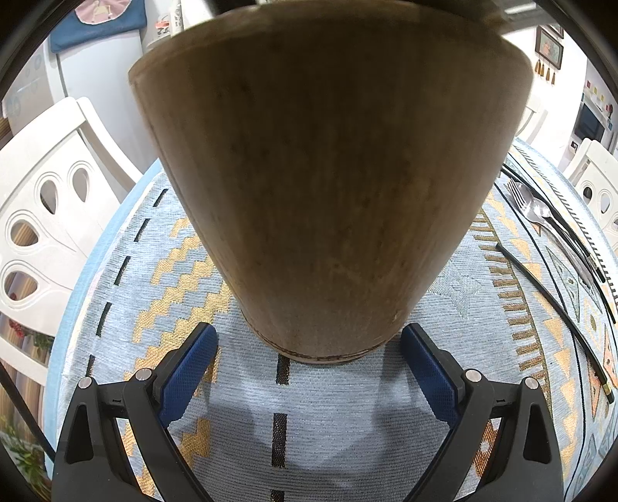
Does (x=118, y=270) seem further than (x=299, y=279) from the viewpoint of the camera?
Yes

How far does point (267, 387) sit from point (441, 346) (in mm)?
92

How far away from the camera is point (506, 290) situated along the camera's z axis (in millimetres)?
124

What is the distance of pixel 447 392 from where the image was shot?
0.204 ft

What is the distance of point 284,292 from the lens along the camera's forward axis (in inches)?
2.38

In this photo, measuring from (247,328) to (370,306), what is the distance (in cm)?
7.5

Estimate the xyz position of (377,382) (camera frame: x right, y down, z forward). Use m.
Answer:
(0.034, 0.058, 0.098)

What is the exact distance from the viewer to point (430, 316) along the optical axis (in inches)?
4.65

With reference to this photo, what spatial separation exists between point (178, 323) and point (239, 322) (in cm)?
3.7

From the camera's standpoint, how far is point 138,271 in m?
0.139

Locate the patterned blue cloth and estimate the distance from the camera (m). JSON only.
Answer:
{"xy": [321, 406], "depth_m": 0.092}

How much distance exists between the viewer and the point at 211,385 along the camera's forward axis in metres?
0.097

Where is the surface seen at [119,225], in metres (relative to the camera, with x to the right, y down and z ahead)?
(-0.175, -0.031, 0.169)

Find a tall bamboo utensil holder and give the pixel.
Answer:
(321,185)

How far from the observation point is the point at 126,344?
4.18 inches

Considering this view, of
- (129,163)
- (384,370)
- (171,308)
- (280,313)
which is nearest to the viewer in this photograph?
(280,313)

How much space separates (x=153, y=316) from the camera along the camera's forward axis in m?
0.119

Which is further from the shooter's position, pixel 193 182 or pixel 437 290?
pixel 437 290

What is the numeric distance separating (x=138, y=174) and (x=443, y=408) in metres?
0.475

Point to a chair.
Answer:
(594,185)
